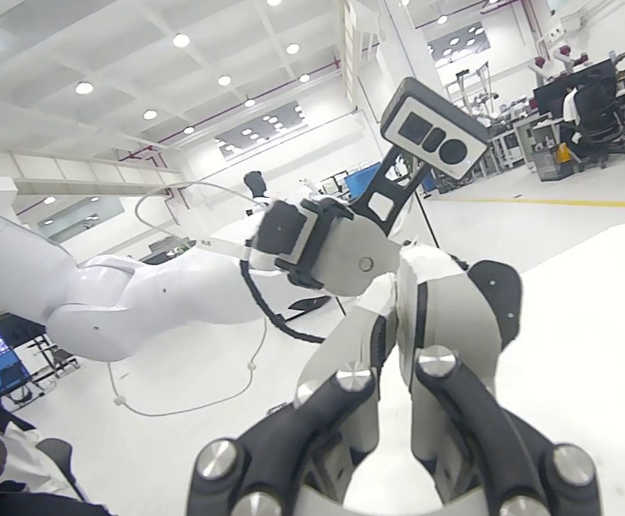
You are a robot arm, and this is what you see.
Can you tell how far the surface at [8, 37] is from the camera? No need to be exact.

Approx. 137 in

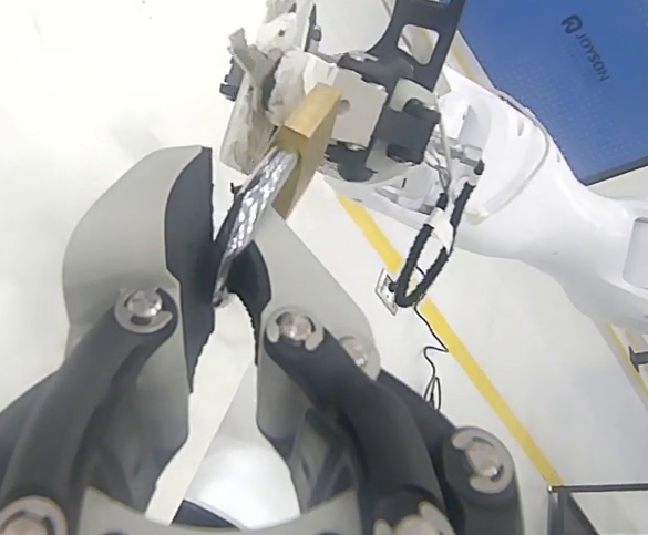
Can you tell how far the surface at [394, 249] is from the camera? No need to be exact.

Approx. 79 in

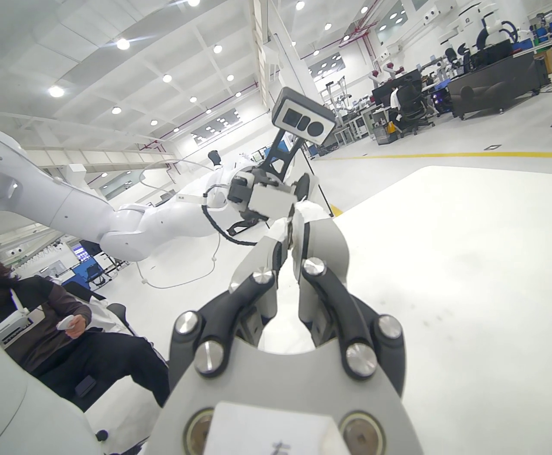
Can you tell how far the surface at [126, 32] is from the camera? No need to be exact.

Approx. 104 in

